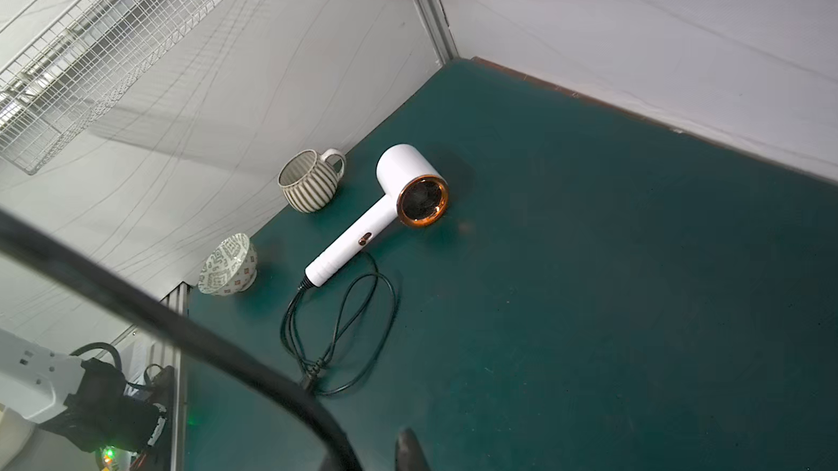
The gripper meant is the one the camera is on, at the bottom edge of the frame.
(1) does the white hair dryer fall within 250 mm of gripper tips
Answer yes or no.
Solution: no
